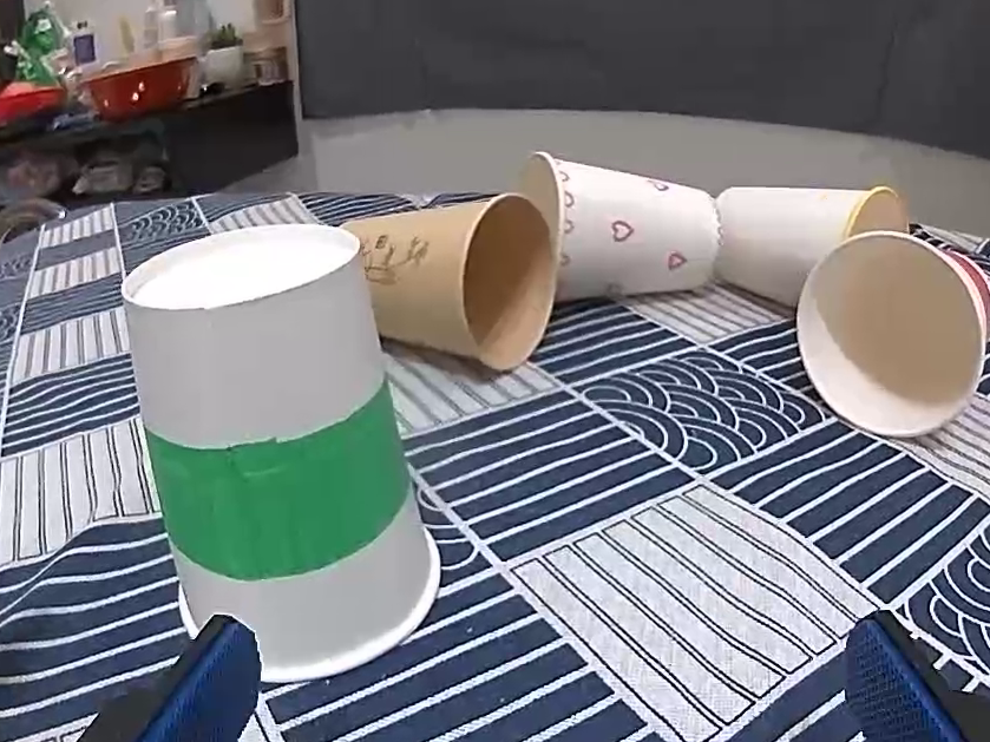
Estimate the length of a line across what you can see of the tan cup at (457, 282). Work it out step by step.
Physical size ~ 6.1 cm
Edges: (444, 205), (471, 361)
Apparent size = sqrt((471 - 444)**2 + (361 - 205)**2) = 158 px
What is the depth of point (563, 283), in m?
0.32
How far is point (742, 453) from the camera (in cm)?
23.9
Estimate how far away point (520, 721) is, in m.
0.15
